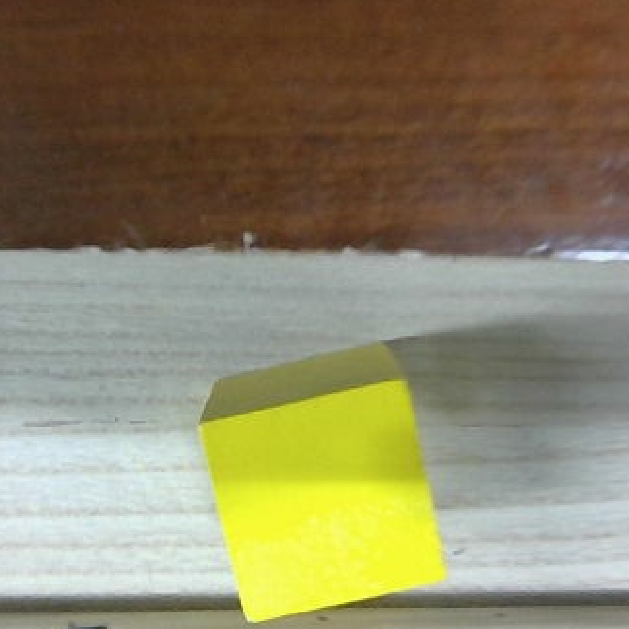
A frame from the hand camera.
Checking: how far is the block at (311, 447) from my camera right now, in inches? Roughly 8.5 inches
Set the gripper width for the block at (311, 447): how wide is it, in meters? Roughly 0.050 meters
